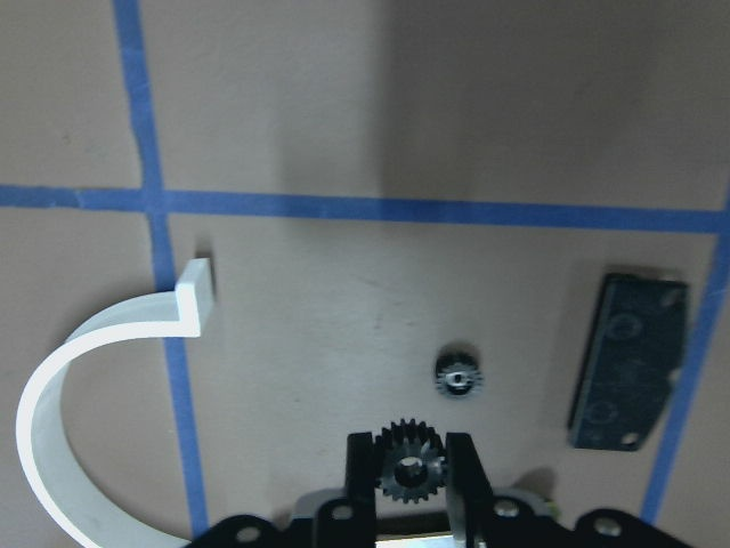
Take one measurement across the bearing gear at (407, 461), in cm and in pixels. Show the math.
Real span ≈ 1.8 cm
Edge pixels: (376, 461), (444, 461)
Span in pixels = 444 − 376 = 68 px
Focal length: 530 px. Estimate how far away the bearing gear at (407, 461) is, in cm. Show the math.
Depth = focal length × real span ÷ span in pixels = 530 × 1.8 ÷ 68 = 14.0 cm
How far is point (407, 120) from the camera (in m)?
0.209
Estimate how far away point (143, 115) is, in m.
0.211
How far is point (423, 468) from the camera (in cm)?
14.3
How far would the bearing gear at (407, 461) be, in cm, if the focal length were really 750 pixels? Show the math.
Depth = focal length × real span ÷ span in pixels = 750 × 1.8 ÷ 68 = 19.9 cm
